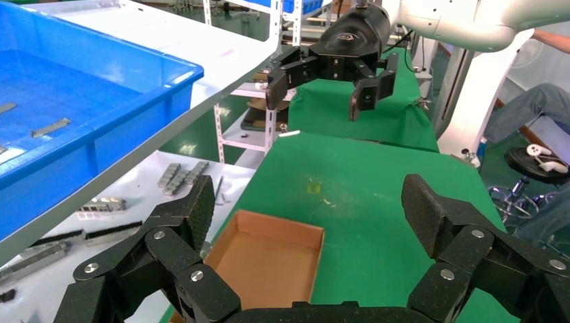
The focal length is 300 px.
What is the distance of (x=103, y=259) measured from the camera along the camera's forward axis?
0.315 ft

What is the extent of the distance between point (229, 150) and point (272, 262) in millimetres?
1728

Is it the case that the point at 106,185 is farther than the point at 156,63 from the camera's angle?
No

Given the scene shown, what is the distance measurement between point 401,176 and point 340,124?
55.9 cm

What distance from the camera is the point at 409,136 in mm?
1385

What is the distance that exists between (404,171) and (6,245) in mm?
812

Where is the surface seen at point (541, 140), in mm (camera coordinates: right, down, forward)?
(2280, -185, 2600)

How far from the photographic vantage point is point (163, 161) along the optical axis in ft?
3.39

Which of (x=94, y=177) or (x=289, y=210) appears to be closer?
(x=94, y=177)

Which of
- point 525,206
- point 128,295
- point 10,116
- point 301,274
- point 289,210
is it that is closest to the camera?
point 128,295

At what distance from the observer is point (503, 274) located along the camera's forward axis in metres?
0.10

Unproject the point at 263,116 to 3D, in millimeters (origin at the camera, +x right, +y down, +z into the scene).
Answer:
(-149, -314, 2098)

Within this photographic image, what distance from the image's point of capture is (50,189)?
0.823 feet

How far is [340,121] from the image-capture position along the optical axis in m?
1.31

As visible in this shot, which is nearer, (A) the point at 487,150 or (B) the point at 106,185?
(B) the point at 106,185

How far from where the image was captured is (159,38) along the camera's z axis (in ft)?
1.97

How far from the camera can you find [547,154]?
1674mm

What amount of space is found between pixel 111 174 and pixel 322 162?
2.006 feet

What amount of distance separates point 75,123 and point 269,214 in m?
0.41

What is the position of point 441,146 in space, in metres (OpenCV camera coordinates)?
(1.027, -0.100, 1.929)

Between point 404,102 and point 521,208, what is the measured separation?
4.128 feet

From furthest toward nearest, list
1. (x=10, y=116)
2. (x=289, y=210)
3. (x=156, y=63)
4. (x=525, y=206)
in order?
(x=525, y=206) → (x=289, y=210) → (x=156, y=63) → (x=10, y=116)

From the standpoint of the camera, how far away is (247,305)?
475mm
